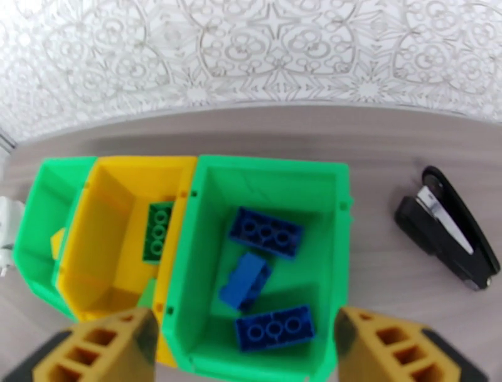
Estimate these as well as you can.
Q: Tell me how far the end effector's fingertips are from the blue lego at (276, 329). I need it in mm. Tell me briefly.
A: About 129mm from the blue lego at (276, 329).
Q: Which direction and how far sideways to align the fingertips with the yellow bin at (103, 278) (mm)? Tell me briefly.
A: Just about 159mm to the left.
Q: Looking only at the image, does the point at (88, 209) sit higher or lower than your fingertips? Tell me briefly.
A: The point at (88, 209) is higher in the image.
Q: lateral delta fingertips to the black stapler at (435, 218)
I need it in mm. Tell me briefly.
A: Estimate: 182mm to the right.
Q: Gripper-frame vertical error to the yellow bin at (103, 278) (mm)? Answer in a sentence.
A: Shift 106mm down.
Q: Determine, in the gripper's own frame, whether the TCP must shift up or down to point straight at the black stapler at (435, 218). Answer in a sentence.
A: The gripper should go down.
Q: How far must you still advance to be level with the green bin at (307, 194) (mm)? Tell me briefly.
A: 139mm ahead.
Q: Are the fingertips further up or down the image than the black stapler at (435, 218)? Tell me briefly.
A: The fingertips are further down in the image.
